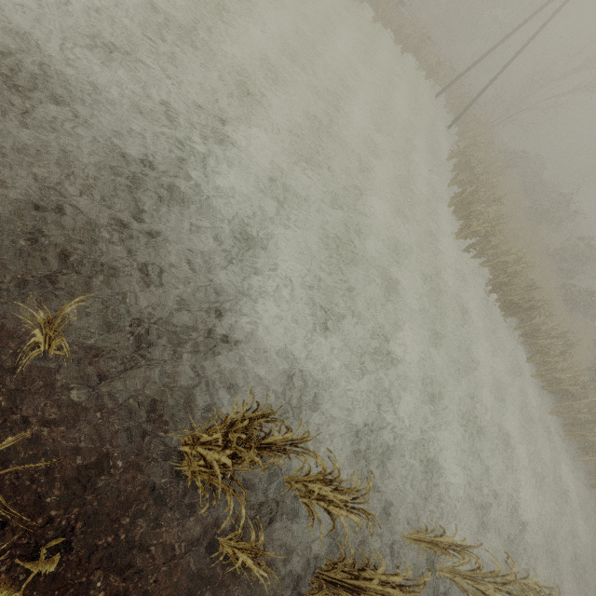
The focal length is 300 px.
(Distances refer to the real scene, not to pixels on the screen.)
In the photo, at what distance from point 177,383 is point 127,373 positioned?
0.72 meters

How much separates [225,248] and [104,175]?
2.37 metres

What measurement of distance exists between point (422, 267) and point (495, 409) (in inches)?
235

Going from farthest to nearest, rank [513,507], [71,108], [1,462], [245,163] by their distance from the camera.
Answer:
[513,507]
[245,163]
[71,108]
[1,462]

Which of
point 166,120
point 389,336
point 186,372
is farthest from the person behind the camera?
point 389,336

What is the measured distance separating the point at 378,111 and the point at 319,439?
16.1m

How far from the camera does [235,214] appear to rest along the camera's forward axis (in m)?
6.70

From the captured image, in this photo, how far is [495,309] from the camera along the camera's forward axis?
49.7ft

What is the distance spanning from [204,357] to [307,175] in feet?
21.6

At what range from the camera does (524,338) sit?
53.3 ft

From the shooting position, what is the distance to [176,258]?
212 inches

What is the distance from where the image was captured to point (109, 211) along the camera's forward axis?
4941 mm

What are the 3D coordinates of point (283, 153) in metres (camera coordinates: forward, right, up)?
(8.80, -0.43, 4.28)

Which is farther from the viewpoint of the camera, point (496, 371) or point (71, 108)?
point (496, 371)

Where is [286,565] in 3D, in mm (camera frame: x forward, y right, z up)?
(4633, -181, -4162)

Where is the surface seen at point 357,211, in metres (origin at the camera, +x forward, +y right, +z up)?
(10.27, 2.04, 2.97)

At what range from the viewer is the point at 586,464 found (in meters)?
15.1

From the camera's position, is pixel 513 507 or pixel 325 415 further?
pixel 513 507

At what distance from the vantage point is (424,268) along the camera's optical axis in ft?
39.0

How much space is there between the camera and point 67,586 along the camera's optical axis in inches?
125

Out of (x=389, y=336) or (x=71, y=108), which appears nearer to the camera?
(x=71, y=108)

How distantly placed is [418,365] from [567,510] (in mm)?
9811
